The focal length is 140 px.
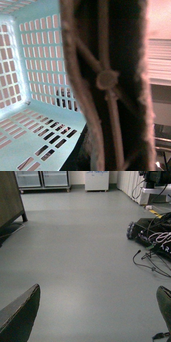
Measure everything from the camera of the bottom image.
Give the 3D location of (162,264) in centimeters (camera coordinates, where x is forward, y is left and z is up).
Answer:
(96.1, -52.6, -5.5)

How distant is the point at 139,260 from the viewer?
101.4 centimetres

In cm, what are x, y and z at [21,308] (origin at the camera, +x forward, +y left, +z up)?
(7.4, 3.4, -2.8)

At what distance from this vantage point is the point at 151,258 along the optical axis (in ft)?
3.362

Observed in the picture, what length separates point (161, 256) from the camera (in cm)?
102.0

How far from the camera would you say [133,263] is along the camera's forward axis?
996mm

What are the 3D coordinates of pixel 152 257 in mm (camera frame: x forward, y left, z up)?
(1045, -493, -4)

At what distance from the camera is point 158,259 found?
3.316 ft

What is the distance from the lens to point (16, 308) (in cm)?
7.3

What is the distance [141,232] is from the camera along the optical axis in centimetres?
109.4

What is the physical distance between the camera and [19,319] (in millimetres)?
74
